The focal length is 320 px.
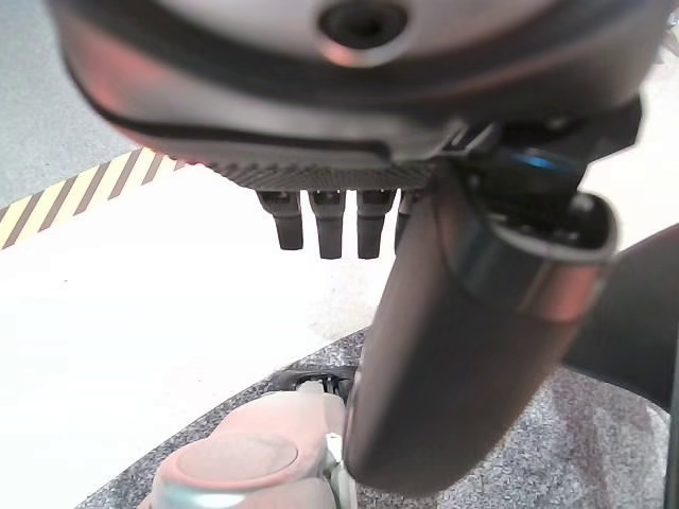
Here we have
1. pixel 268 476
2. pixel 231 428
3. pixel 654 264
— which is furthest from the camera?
pixel 654 264

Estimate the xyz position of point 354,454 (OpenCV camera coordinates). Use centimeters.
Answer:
(0.0, 4.8, 8.4)

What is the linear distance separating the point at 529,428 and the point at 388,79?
0.560 meters

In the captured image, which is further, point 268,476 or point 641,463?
point 641,463

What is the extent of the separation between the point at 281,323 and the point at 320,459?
349mm

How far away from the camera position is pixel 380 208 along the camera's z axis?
14.8cm

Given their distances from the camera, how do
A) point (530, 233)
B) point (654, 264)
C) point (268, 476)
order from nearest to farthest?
1. point (530, 233)
2. point (268, 476)
3. point (654, 264)

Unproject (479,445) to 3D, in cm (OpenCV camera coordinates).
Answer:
(2.5, 3.6, 6.5)

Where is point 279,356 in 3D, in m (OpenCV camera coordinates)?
(-0.117, 0.139, 0.504)

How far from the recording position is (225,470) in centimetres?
15.6

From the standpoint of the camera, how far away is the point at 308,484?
158mm

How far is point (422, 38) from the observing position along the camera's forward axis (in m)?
0.044

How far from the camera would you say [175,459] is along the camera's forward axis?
166mm

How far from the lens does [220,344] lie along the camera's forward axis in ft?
1.660

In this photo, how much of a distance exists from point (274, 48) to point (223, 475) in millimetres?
175

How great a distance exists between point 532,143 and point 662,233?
349 millimetres

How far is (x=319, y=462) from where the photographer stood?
0.182 meters

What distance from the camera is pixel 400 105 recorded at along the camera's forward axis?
51 mm

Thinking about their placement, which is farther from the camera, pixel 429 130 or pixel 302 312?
pixel 302 312

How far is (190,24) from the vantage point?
0.043 metres

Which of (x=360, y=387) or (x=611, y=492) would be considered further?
(x=611, y=492)

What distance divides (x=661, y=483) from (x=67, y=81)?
4.100 ft

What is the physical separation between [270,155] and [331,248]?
0.530 feet
